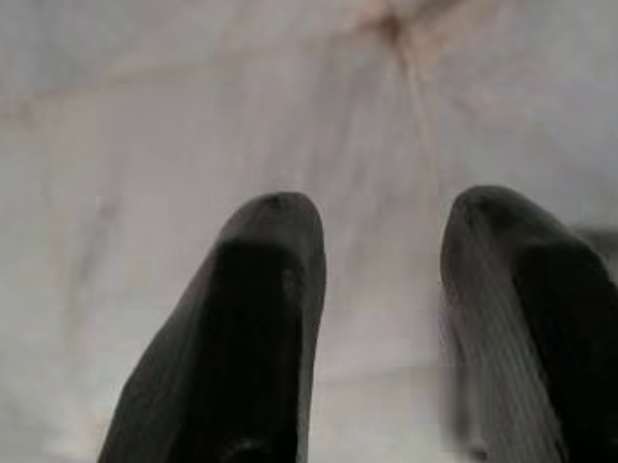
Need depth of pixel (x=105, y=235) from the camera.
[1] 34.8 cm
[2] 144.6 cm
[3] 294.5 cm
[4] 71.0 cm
[4] 71.0 cm
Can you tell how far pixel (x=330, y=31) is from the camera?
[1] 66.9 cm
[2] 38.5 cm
[1] 66.9 cm
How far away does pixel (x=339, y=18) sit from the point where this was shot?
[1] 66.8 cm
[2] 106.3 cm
[1] 66.8 cm
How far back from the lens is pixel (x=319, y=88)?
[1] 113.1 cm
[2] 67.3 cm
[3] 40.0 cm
[2] 67.3 cm
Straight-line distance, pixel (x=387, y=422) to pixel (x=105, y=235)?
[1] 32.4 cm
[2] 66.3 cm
[1] 32.4 cm
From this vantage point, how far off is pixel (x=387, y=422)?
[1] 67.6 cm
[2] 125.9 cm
[1] 67.6 cm
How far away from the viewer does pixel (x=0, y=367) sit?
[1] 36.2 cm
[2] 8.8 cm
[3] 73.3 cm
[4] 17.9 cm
[3] 73.3 cm
